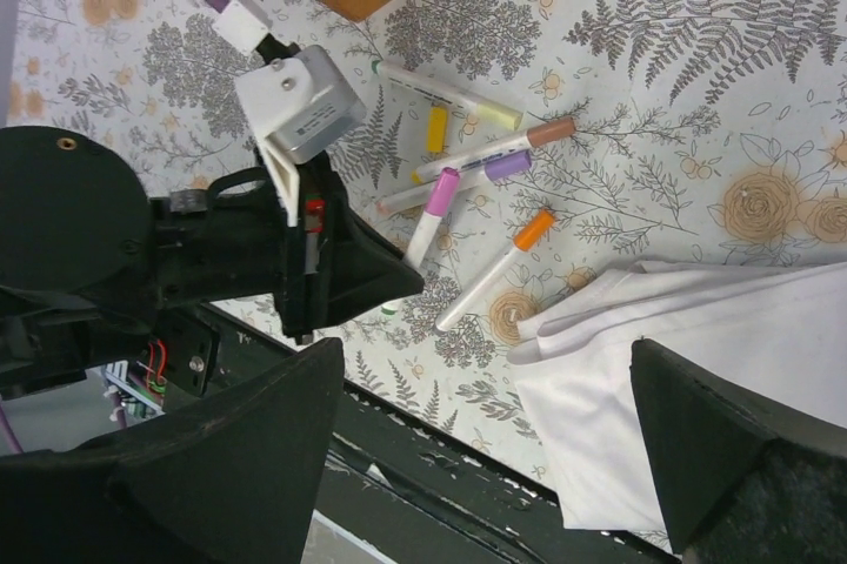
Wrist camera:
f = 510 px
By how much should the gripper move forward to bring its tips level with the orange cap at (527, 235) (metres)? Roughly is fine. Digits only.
0.17
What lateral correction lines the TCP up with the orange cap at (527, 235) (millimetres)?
26 right
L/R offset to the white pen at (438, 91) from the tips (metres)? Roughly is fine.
0.04 left
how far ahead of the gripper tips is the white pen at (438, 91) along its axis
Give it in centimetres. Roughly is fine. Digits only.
26
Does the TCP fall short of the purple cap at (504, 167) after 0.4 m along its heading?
No.
